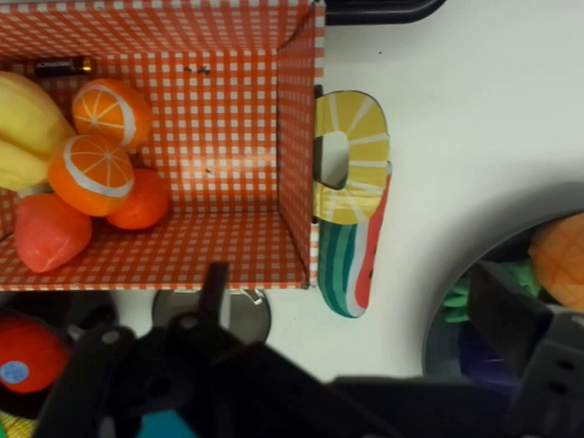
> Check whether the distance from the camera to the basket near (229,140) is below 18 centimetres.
nope
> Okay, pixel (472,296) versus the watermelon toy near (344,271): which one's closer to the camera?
pixel (472,296)
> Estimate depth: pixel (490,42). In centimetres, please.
34.5 centimetres
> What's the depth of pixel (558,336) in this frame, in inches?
4.3 inches
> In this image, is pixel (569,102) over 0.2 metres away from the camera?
yep
